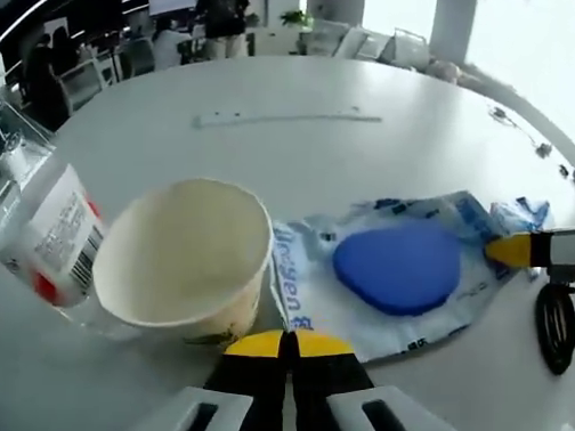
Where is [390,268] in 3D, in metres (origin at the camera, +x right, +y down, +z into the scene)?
(0.072, 0.036, 0.154)

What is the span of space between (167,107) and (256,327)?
16.71 inches

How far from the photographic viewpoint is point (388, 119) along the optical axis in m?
0.372

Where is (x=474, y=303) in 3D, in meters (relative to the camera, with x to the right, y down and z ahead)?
(0.146, 0.066, 0.137)

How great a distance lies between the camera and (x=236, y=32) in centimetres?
187.7

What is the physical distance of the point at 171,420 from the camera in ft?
0.136

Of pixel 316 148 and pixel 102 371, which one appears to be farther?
pixel 316 148

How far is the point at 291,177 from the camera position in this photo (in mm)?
240

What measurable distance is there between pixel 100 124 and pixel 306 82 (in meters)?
0.455

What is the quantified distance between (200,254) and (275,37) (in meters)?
3.099

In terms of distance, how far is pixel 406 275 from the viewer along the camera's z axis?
0.490 ft

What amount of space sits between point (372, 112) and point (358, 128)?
0.291 feet

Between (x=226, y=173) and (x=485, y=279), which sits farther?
(x=226, y=173)

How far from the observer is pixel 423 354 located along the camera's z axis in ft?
0.408

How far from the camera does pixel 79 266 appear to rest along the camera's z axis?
0.074m

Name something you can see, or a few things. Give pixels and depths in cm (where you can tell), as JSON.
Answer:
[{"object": "white table", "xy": [269, 164], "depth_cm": 25.4}, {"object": "plastic bottle", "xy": [24, 210]}, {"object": "clear plastic bag", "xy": [406, 284]}, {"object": "black cable", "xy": [555, 324]}, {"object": "paper cup", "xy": [184, 253], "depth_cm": 12.0}]

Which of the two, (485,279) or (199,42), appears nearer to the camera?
(485,279)

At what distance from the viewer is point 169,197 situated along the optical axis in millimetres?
103
